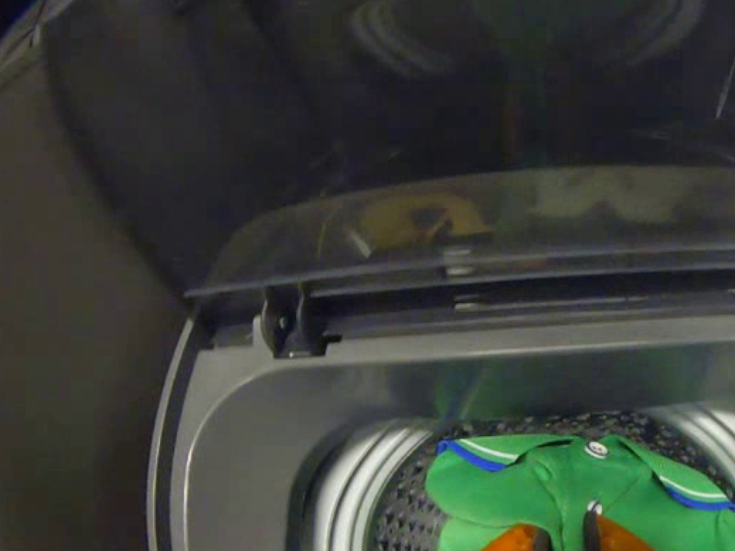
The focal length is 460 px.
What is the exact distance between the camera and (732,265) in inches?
5.70

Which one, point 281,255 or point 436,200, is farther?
point 281,255

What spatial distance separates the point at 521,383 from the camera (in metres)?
0.180

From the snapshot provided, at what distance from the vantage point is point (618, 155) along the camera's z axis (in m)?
0.133

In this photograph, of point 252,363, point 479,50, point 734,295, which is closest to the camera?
point 479,50

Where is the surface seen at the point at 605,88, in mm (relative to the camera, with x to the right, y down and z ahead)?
(64, -68, 118)

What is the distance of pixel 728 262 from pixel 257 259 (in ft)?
0.668

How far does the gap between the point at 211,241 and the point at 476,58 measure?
14.1cm

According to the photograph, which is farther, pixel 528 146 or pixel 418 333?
pixel 418 333

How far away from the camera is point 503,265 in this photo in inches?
7.11

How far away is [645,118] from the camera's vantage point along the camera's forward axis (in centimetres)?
12.1

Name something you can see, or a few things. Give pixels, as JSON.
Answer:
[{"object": "washing machine", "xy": [230, 478]}, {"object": "steel drum", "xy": [343, 534]}, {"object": "green polo shirt", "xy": [541, 492]}]

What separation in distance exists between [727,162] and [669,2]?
0.231 ft

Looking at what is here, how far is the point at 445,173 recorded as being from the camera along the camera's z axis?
6.20 inches

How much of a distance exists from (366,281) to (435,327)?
0.038 meters

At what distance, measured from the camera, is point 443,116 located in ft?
0.465

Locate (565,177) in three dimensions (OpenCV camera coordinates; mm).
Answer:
(64, -40, 146)

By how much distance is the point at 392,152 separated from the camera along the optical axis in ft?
0.512
